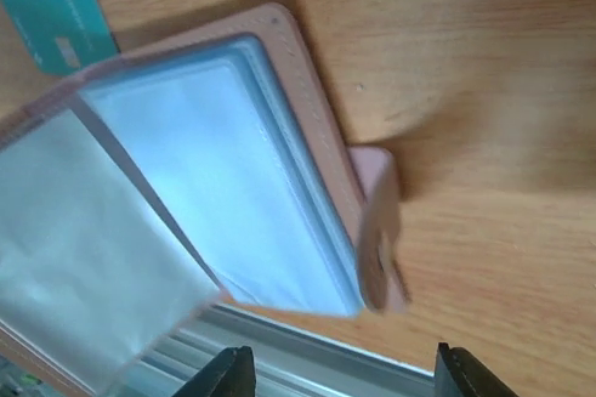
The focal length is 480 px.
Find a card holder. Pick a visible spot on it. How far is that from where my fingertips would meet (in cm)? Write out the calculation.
Where the fingertips would meet: pixel (344, 372), depth: about 9.5 cm
Card holder: pixel (194, 148), depth: about 14.5 cm
Forward = object depth - fingertip depth = 14.5 - 9.5 = 5.0 cm
Right of the fingertips: about -4.5 cm
Down from the fingertips: about -5.0 cm
Total distance = sqrt(forward^2 + right^2 + down^2) = sqrt(5.0^2 + (-4.5)^2 + (-5.0)^2) = 8.4 cm
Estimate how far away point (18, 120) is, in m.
0.144
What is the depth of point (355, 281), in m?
0.155
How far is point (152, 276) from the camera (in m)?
0.177
